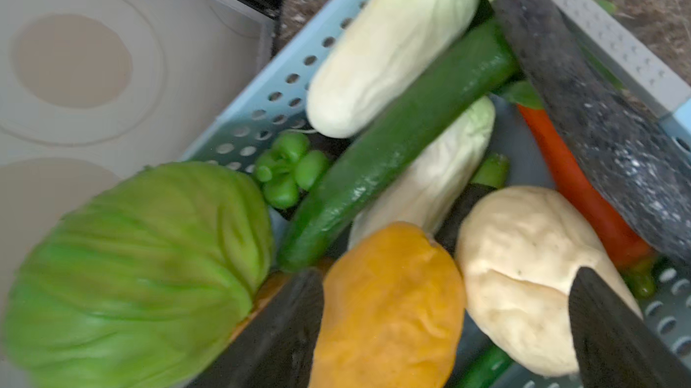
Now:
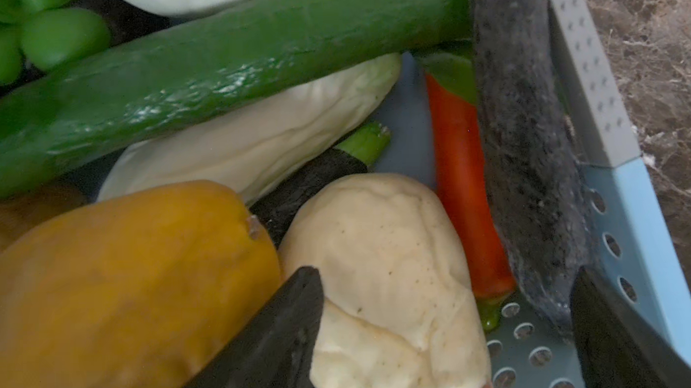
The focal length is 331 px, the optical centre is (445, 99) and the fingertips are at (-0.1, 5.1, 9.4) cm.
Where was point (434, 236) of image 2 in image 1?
[562, 216]
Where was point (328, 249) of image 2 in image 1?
[487, 241]
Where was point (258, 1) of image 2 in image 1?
[392, 106]
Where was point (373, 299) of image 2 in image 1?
[527, 264]
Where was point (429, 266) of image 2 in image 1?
[562, 235]
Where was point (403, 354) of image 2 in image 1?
[559, 299]
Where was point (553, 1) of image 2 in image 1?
[567, 14]
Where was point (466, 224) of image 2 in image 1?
[589, 206]
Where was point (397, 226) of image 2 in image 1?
[531, 213]
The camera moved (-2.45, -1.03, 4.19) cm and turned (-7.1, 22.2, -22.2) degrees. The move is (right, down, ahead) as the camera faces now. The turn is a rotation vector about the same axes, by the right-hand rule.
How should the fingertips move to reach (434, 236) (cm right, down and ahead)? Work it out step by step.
Same point in image 1: (562, 216)
Lens distortion: small
Without the rotation = (562, 216) rotated by (7.1, -22.2, 22.2) degrees = (389, 178)
Disparity in y = 178 - 236 = -58 px
Pixels from centre = 178 - 99 = 79 px
Depth = (focal length · move down - pixels from centre · move ahead) / disparity = (331 · (-1.03) - 79 · 4.19) / (-58) = (-340.93 - 331.01) / (-58) = -671.94 / (-58) = 11.6 cm
Right of the camera ≈ -0.4 cm
Down from the camera ≈ 4.5 cm
Offset = (right, down, depth) - fingertips = (-0.4, 4.5, 11.6) - (-0.1, 5.1, 9.4) = (-0.3, -0.6, 2.2) cm
Would the fingertips close on that exact spot? no
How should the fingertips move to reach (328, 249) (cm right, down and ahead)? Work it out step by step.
Same point in image 1: (487, 241)
Lens distortion: small
Without the rotation = (487, 241) rotated by (7.1, -22.2, 22.2) degrees = (310, 182)
Disparity in y = 182 - 249 = -67 px
Pixels from centre = 182 - 99 = 83 px
Depth = (focal length · move down - pixels from centre · move ahead) / disparity = (331 · (-1.03) - 83 · 4.19) / (-67) = (-340.93 - 347.77) / (-67) = -688.7 / (-67) = 10.3 cm
Right of the camera ≈ -3.6 cm
Down from the camera ≈ 4.4 cm
Offset = (right, down, depth) - fingertips = (-3.6, 4.4, 10.3) - (-0.1, 5.1, 9.4) = (-3.5, -0.7, 0.9) cm
Would the fingertips close on that exact spot? maybe
